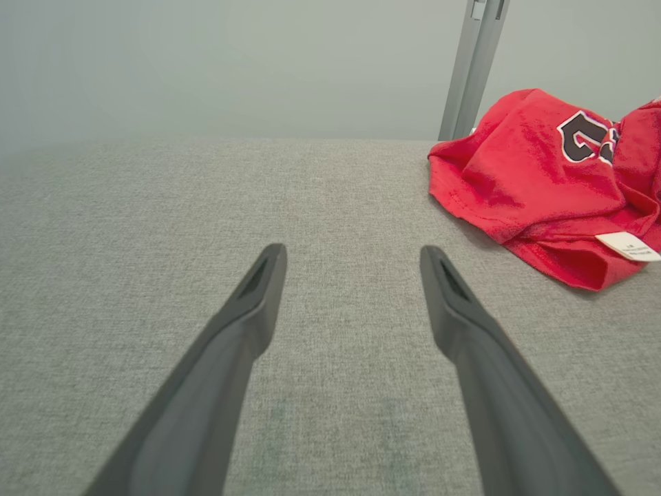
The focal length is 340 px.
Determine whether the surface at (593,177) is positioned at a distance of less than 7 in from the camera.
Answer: No.
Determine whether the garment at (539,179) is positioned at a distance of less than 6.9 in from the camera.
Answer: No.
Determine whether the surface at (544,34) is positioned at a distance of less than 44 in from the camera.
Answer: Yes.
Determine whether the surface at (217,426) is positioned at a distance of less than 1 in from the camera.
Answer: No.
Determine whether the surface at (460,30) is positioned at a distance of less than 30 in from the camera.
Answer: Yes.
